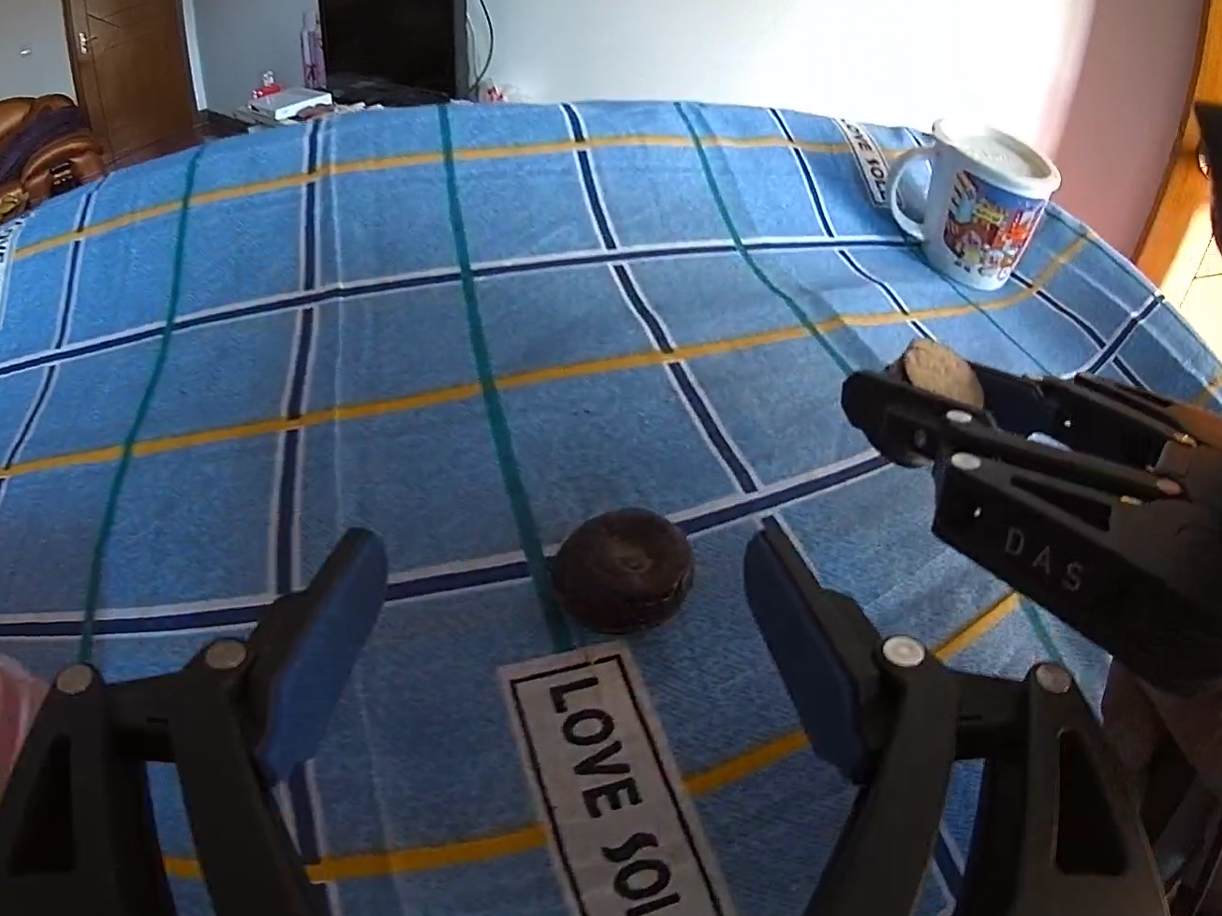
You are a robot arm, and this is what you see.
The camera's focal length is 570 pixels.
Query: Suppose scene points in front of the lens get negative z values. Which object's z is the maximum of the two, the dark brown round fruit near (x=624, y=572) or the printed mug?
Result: The dark brown round fruit
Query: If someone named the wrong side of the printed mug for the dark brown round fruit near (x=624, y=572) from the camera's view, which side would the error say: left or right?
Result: Right
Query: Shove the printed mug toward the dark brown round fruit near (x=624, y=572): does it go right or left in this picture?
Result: Left
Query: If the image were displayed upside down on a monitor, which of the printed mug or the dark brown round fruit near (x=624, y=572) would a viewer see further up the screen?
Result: The dark brown round fruit
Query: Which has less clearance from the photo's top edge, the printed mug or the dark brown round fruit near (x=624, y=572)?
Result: The printed mug
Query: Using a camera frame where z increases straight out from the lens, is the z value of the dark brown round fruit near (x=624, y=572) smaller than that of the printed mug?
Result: Yes
